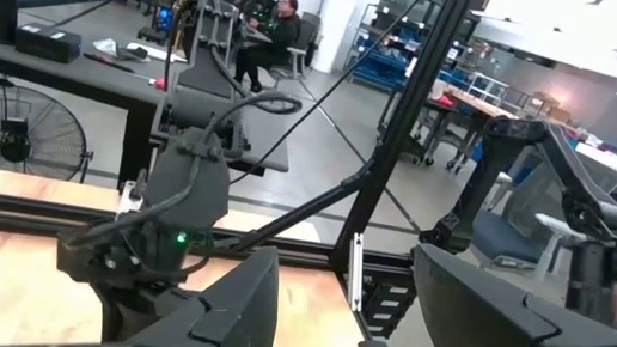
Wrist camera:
what's the real distance the point at [107, 62] to the point at [47, 107]
Answer in a sentence. The actual distance between the point at [107, 62] and the point at [47, 107] is close to 90 centimetres.
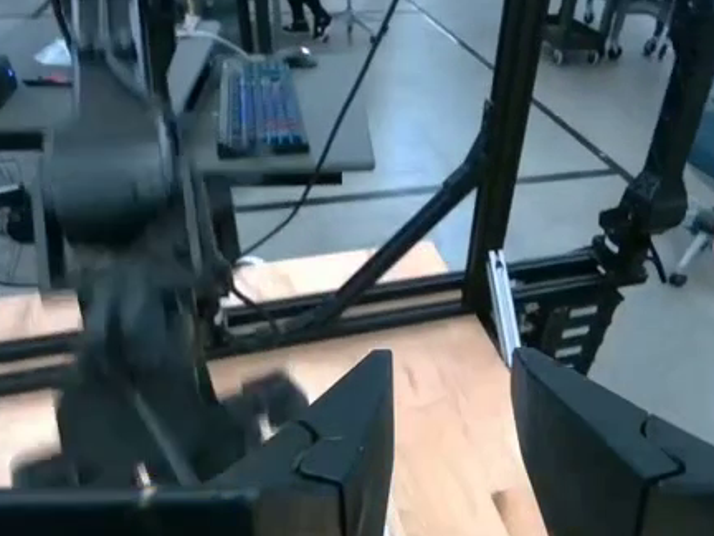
what's the real distance the point at [704, 68] to the point at [324, 373]
Answer in a sentence. The actual distance between the point at [704, 68] and the point at [324, 373] is close to 54 centimetres.
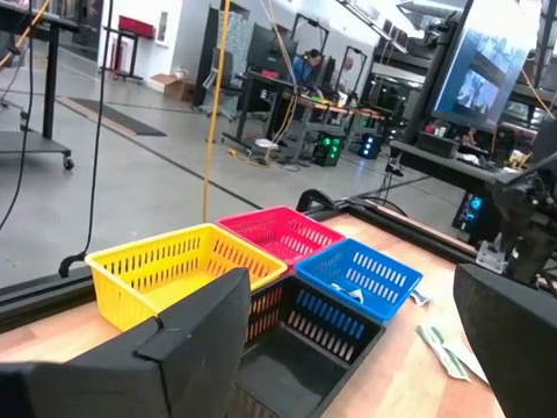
what's the real distance the point at [114, 102] to the point at [197, 214]
Answer in a sentence. The actual distance between the point at [114, 102] and the point at [197, 214] is close to 263 centimetres.
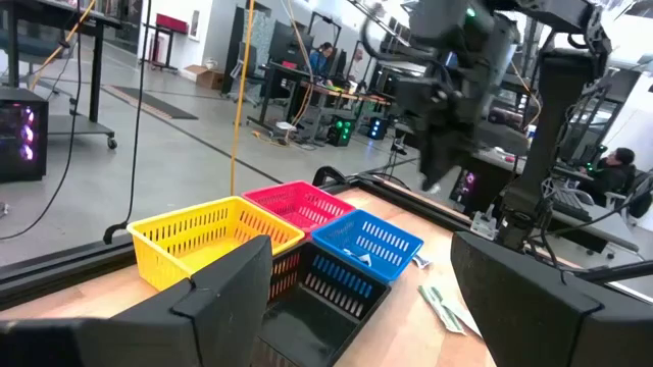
what's the real distance the point at [239, 251] to the point at [619, 84]
Answer in a sentence. The actual distance between the point at [239, 251] and the point at [619, 84] is close to 447 centimetres.
